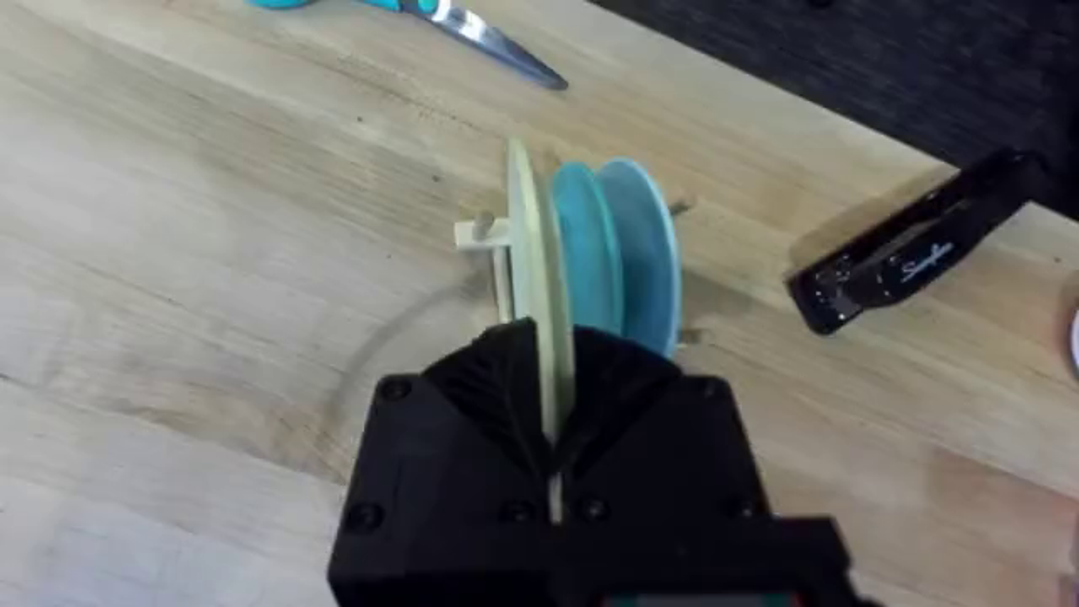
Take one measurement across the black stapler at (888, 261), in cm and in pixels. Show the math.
True span: about 17.6 cm
Opposite edges: (801, 315), (1044, 166)
Span in pixels = sqrt((1044 - 801)^2 + (315 - 166)^2) = 285 px
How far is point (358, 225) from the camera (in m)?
0.346
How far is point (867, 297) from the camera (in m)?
0.337
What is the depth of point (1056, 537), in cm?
40.5
